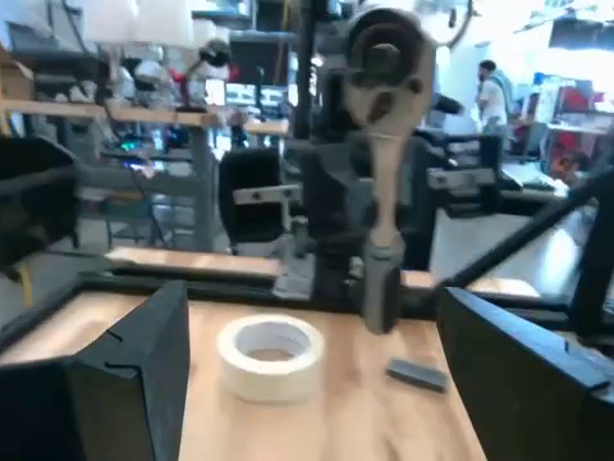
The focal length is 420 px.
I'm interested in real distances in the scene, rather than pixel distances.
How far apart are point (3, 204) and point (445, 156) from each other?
0.251 meters

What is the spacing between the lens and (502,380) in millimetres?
77

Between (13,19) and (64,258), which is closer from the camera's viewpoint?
(64,258)

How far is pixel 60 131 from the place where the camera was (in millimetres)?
2625

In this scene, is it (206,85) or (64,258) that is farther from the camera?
(64,258)

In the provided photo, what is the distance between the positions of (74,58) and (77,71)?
0.187 feet

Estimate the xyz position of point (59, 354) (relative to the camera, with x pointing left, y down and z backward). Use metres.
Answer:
(0.280, 0.140, -0.467)

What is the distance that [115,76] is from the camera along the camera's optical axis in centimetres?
196.5

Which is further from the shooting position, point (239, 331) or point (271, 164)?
point (239, 331)

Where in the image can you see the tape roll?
[270, 356]

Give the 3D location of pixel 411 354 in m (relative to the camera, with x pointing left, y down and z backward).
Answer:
(-0.129, 0.153, -0.509)

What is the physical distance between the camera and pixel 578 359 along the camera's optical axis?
6.7cm

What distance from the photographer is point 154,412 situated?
0.057 metres

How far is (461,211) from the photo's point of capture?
0.290m

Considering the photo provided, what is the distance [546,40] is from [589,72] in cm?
61.6

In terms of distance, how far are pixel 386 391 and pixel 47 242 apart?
14.01 inches

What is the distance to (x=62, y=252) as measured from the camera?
263.9 centimetres

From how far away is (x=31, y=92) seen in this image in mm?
2030
